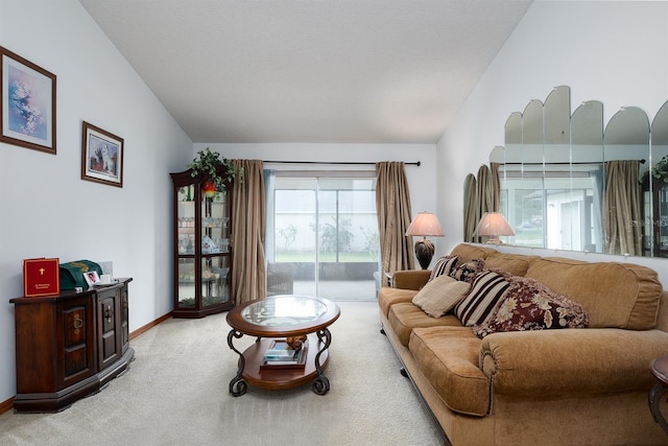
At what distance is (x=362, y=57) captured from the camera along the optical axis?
2.93 metres

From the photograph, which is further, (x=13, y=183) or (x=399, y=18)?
(x=399, y=18)

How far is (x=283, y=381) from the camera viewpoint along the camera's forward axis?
198cm

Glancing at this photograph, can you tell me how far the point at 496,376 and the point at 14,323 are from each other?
9.11 feet

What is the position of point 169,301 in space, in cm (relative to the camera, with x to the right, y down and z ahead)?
(-209, 99, 391)

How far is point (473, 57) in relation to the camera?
2.92 metres

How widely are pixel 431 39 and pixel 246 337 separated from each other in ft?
10.8

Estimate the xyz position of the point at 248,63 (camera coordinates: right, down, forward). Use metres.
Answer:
(-0.83, -1.57, 3.02)

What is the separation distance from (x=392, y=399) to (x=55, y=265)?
235cm

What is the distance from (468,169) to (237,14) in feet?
9.04

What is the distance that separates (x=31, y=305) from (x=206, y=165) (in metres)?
2.35

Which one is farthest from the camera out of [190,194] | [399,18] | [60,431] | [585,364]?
[190,194]

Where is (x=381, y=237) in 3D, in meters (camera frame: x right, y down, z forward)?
(0.71, 0.22, 4.62)

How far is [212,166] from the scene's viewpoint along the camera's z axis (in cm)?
393

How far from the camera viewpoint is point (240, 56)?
2.93 metres

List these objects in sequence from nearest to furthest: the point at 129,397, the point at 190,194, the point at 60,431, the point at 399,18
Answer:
1. the point at 60,431
2. the point at 129,397
3. the point at 399,18
4. the point at 190,194

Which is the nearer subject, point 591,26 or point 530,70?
point 591,26

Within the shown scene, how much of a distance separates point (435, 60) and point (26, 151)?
3.32 m

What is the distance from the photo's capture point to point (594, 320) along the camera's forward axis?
4.91 feet

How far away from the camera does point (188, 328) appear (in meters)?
3.46

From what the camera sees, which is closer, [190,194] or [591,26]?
[591,26]

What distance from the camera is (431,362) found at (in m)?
1.51

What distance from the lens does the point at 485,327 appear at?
1.77m
